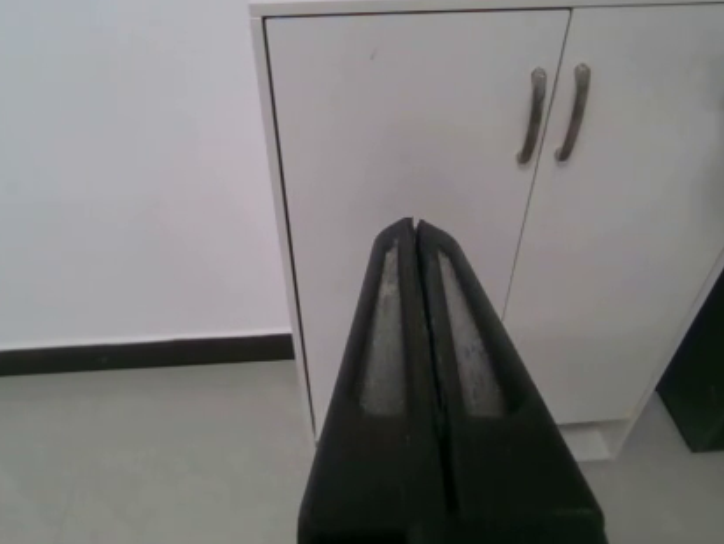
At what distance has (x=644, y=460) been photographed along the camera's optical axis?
953 millimetres

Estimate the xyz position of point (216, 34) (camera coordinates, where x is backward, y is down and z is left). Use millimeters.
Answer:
(-683, -281, 172)

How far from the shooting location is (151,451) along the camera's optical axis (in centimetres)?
96.3

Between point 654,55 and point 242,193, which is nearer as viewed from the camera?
point 654,55

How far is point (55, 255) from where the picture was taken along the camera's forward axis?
888 mm

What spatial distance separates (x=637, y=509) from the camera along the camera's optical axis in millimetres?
900

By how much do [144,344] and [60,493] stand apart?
26.3 centimetres

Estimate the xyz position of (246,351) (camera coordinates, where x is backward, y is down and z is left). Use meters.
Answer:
(-1.061, 0.145, 0.211)

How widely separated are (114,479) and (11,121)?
1.836 ft

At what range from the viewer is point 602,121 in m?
0.502

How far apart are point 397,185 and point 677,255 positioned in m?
0.334

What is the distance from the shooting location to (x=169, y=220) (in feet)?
2.819

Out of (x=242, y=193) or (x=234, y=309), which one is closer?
(x=242, y=193)

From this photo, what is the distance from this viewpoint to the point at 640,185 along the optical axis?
55.5 cm

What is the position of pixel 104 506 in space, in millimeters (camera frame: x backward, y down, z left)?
(-903, 362, 399)

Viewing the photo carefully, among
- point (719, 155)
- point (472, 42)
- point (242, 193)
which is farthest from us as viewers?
point (242, 193)

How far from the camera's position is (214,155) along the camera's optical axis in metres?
0.793

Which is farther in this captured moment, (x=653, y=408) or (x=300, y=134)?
(x=653, y=408)

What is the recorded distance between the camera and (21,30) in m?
0.665

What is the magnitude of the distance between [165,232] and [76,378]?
0.385 metres

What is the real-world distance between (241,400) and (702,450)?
778mm

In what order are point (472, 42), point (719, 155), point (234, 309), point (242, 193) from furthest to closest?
point (234, 309) > point (242, 193) > point (719, 155) > point (472, 42)

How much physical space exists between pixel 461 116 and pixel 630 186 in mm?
195
